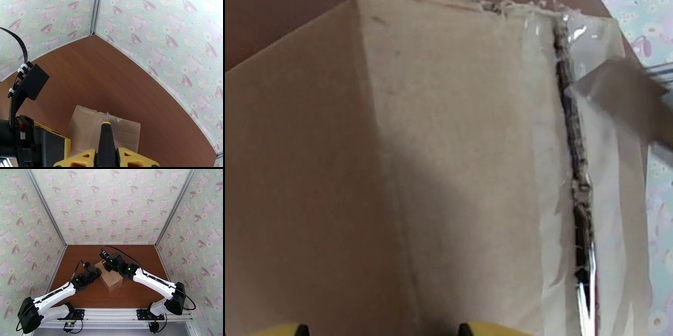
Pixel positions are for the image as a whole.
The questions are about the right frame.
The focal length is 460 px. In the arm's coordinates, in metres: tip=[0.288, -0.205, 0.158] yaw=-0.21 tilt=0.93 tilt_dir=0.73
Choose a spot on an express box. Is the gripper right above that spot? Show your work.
Express box: at (454, 180)
Going straight down, the gripper lands at: (399, 333)
Gap right in the image: about 0.005 m
Gap up in the image: about 0.034 m
Image right, in the arm's axes = (cos(yaw), sin(yaw)) = (cos(-0.21), sin(-0.21)) = (0.978, -0.208)
Image up, in the arm's axes = (-sin(yaw), cos(yaw)) = (0.208, 0.978)
Move = gap right * image right + gap up * image up = 0.005 * (0.978, -0.208) + 0.034 * (0.208, 0.978) = (0.012, 0.032) m
Goal = tip + move = (0.288, -0.205) + (0.012, 0.032) = (0.300, -0.173) m
Length of the move = sqrt(0.012^2 + 0.032^2) = 0.034 m
Lined up (within 0.02 m)? 0.034 >= 0.02, so no
